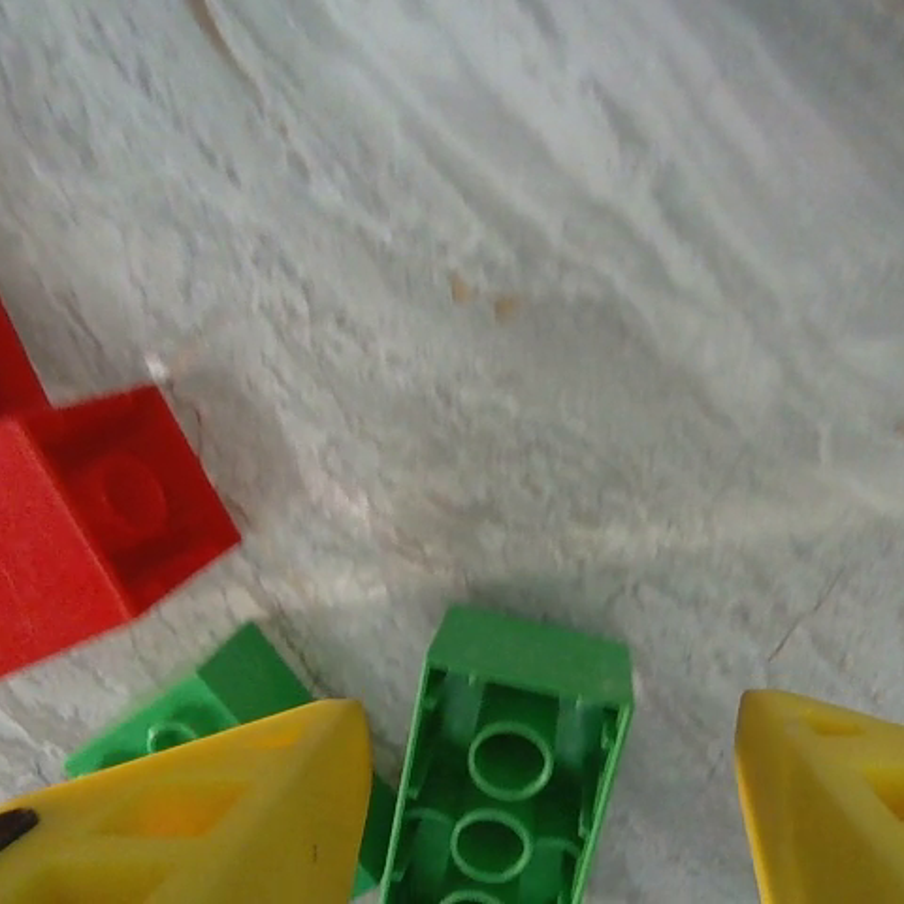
(1) My hand camera: how far up or down to the red lego at x=80, y=509 from my aim?
Options: down 2.3 centimeters | up 2.3 centimeters
Solution: up 2.3 centimeters
(2) Work out how far left or right the red lego at x=80, y=509 is from the claw.
Options: left 6.4 centimeters | right 6.4 centimeters
Solution: left 6.4 centimeters
(3) Would the green brick at x=524, y=701 remain out ahead of the end effector after it moves 3 centimeters forward?
Options: No | Yes
Solution: No
(4) How far should the end effector advance along its axis to be level with the red lego at x=80, y=509?
Solution: 1.7 centimeters
(5) What's the left-right separation from the fingertips to the green brick at x=524, y=701?
Solution: left 0.4 centimeters
